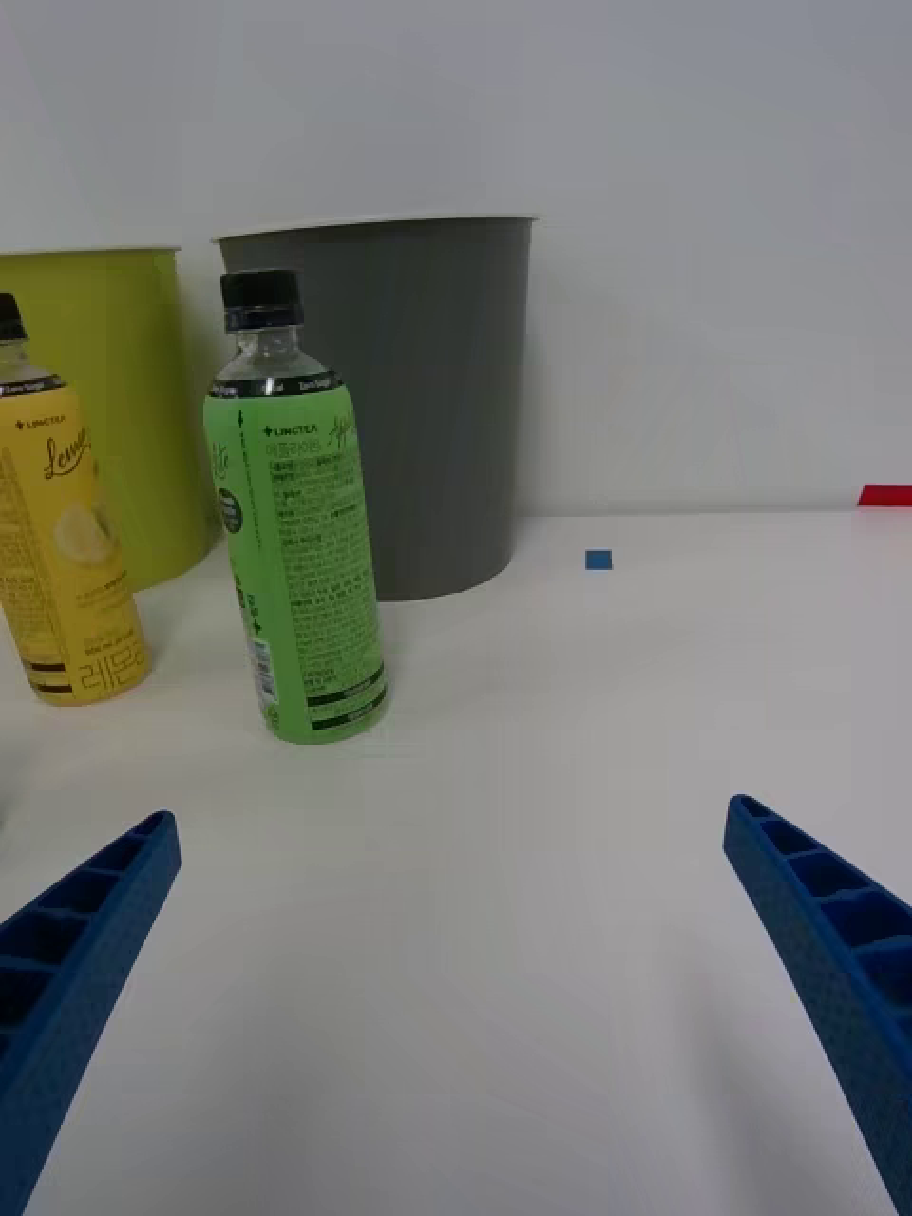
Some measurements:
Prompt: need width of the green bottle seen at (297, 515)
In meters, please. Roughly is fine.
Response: ~0.06 m

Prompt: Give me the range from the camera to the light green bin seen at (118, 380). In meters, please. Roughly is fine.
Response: ~0.49 m

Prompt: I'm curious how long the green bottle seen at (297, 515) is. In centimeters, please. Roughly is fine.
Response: ~21 cm

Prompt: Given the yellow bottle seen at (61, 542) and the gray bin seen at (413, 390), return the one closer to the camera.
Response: The yellow bottle

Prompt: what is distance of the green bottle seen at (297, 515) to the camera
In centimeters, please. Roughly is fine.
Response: ~31 cm

